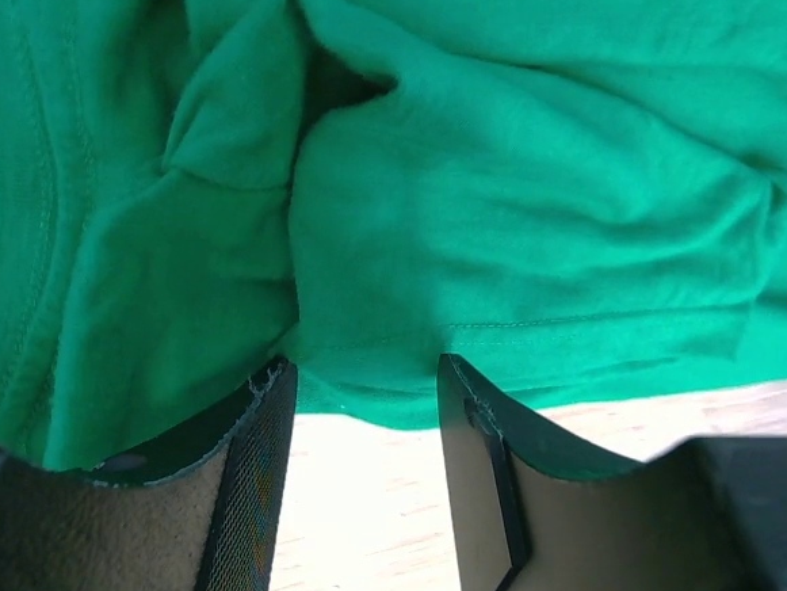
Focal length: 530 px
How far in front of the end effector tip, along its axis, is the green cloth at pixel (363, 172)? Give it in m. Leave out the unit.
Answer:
0.025
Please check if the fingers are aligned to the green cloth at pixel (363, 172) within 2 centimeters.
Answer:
no
